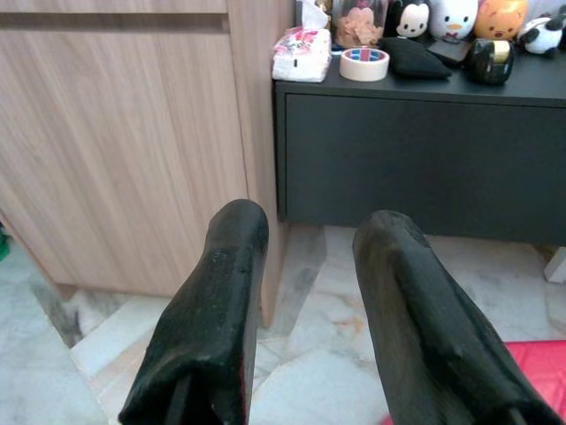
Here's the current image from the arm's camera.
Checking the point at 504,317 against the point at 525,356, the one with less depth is the point at 525,356.
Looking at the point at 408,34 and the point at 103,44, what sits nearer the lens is the point at 103,44.
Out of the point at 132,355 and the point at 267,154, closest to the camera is the point at 267,154.
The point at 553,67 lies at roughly 0.710 m from the camera.
